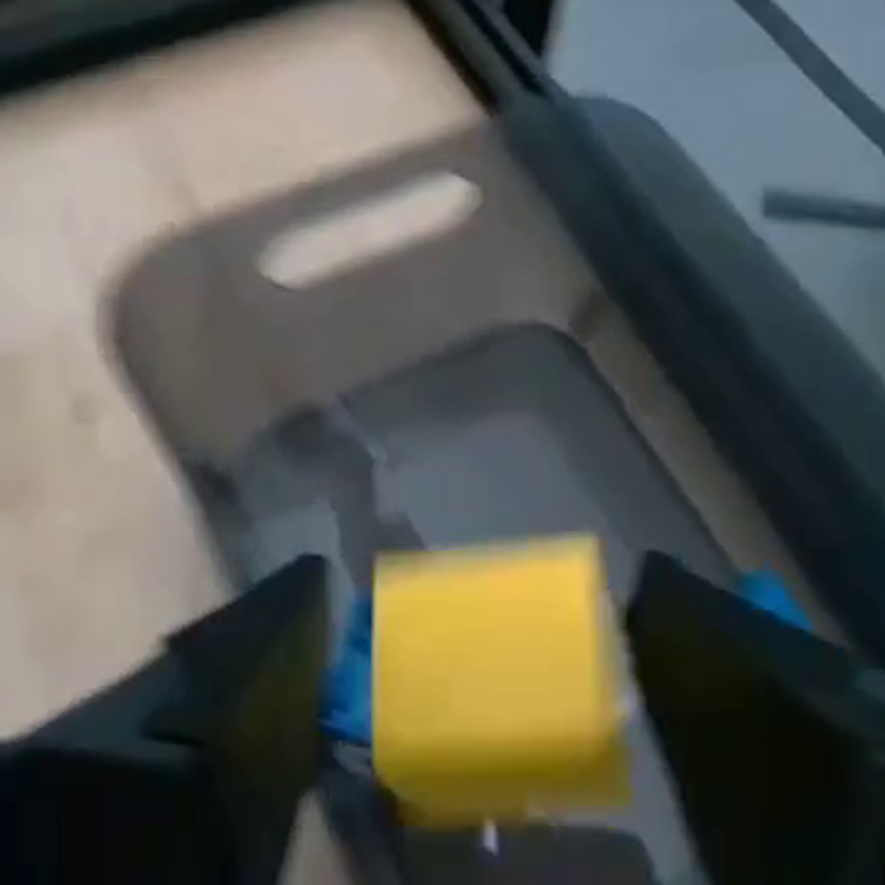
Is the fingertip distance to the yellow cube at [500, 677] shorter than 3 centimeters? Yes.
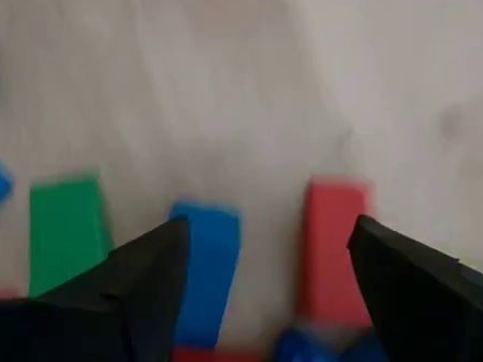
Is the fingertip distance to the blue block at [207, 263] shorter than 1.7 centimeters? No.
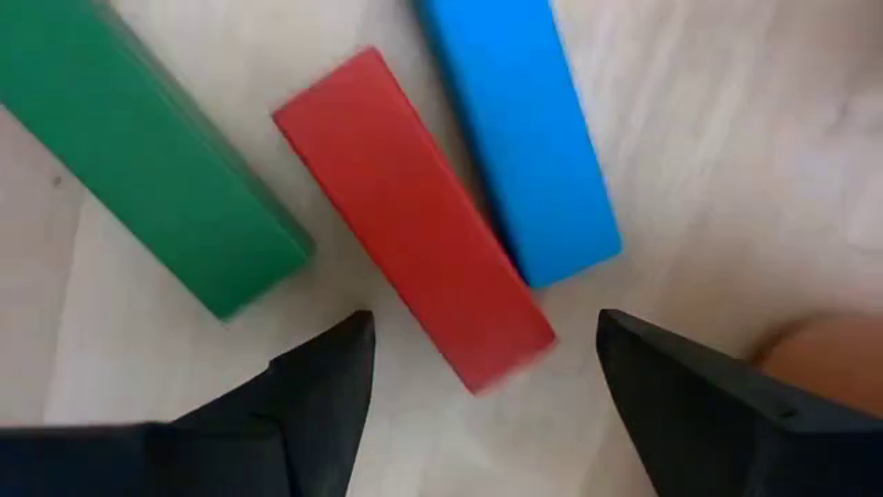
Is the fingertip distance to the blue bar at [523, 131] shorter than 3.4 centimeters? No.
